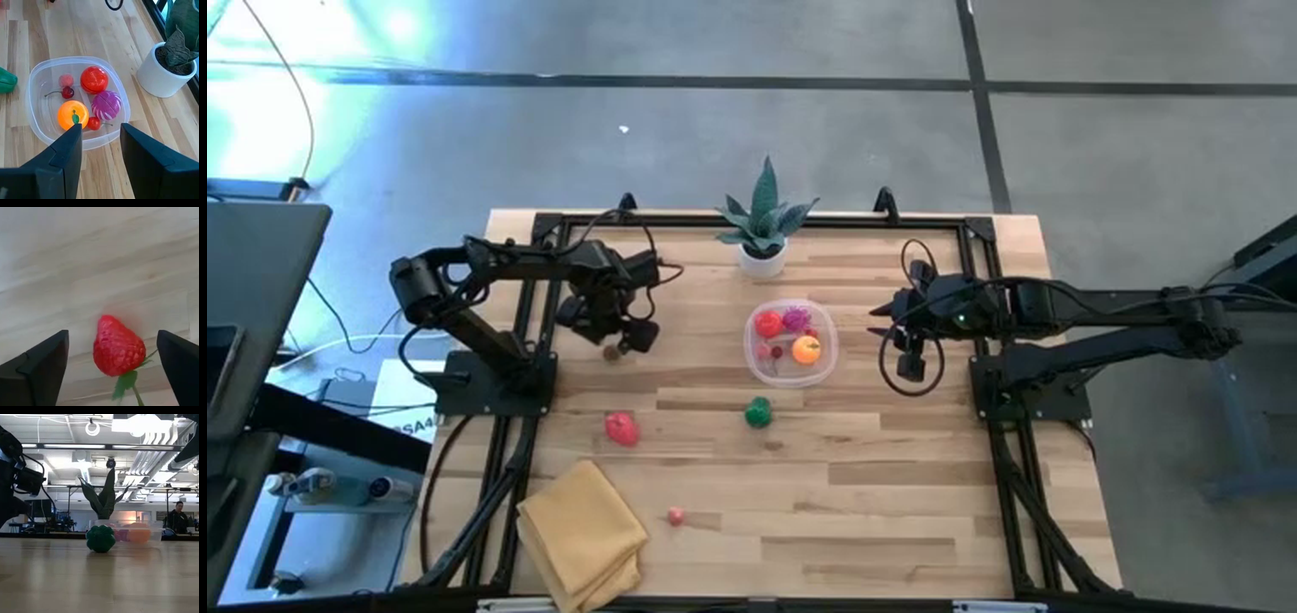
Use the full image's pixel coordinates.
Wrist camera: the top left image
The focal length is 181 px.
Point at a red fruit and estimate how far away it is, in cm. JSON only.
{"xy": [94, 79], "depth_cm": 31.8}
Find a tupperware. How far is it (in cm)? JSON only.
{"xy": [39, 83], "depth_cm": 35.8}
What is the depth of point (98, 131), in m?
0.330
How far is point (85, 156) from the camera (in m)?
0.304
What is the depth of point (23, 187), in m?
0.036
